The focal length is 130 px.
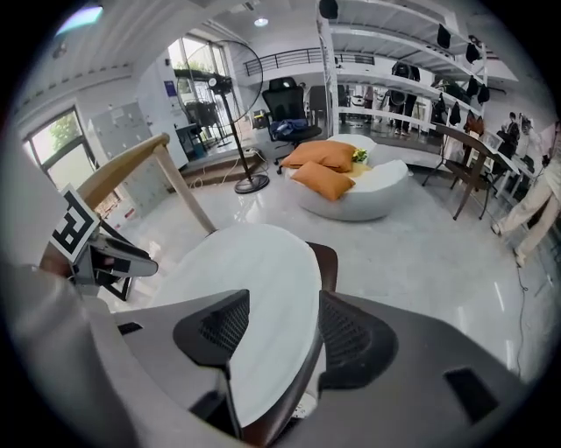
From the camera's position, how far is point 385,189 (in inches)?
25.07

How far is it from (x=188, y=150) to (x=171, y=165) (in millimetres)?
3883

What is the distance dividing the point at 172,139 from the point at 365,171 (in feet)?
11.30

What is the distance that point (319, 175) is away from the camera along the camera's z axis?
759mm

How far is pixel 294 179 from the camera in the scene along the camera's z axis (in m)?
0.89

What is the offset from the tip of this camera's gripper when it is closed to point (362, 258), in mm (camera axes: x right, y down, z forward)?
(435, 142, 540)

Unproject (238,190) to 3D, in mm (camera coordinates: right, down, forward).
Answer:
(-510, -372, 1447)

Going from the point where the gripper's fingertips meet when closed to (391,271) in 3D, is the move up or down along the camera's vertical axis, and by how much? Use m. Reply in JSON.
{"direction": "down", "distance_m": 0.200}

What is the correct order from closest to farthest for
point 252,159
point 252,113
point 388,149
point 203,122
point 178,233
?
point 388,149
point 178,233
point 252,159
point 203,122
point 252,113

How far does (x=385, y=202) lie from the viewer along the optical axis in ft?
2.23

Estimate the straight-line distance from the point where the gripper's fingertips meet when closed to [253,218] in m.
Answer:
1.00

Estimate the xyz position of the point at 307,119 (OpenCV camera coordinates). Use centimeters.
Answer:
(32.2, -141.2, 152.2)

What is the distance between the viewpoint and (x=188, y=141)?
272.1cm

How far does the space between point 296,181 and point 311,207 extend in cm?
21.1

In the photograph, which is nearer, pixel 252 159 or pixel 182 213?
pixel 182 213

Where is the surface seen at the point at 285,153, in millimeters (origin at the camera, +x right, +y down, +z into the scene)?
(27, -1074, 1912)

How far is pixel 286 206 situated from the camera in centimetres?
110.3

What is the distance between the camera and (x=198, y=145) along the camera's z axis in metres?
2.83

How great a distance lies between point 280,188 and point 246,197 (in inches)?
14.23

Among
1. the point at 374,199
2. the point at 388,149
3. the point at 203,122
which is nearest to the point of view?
the point at 374,199

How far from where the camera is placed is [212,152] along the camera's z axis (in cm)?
258.7

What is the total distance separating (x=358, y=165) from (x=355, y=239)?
1.896 ft

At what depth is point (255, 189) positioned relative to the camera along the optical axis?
55.00 inches

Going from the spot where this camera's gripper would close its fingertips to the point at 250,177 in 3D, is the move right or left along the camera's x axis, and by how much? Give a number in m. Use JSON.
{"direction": "left", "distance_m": 0.386}

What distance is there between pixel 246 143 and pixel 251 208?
1.87 metres

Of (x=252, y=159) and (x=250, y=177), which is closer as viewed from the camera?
(x=250, y=177)

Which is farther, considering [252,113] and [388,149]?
[252,113]
